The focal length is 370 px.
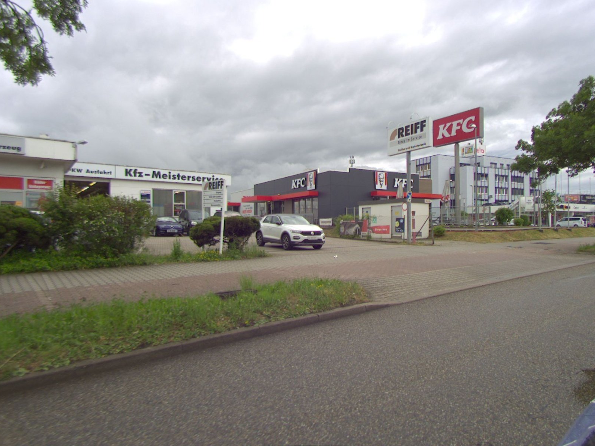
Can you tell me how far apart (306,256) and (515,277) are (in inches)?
246

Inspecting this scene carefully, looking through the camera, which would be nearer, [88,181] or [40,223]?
[40,223]

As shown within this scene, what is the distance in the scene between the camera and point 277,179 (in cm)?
4536

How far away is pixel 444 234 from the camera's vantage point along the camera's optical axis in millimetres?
25901

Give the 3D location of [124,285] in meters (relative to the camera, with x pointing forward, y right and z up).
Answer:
(7.31, -3.38, -1.18)

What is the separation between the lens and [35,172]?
18300 millimetres

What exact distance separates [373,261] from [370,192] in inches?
1062

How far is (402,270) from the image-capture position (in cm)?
980

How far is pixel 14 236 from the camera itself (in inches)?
371

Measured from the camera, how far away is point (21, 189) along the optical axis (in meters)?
18.0

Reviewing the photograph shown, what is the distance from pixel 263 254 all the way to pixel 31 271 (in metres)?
6.41

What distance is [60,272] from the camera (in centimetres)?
877

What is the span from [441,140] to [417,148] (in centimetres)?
2672

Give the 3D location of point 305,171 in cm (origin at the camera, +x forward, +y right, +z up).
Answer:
(3950, 89, 538)

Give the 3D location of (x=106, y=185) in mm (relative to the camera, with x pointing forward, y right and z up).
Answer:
(29759, -15179, 2871)

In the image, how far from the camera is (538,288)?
799 cm

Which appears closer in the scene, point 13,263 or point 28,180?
point 13,263

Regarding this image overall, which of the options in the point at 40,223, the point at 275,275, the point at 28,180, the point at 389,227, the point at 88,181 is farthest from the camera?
the point at 88,181

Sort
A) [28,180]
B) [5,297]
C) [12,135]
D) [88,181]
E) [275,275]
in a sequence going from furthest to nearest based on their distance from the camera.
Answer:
[88,181]
[28,180]
[12,135]
[275,275]
[5,297]

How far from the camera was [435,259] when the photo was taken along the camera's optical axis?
12.3 metres

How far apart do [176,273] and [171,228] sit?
14865 millimetres

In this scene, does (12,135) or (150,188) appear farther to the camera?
(150,188)

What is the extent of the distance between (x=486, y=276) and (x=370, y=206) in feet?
60.9
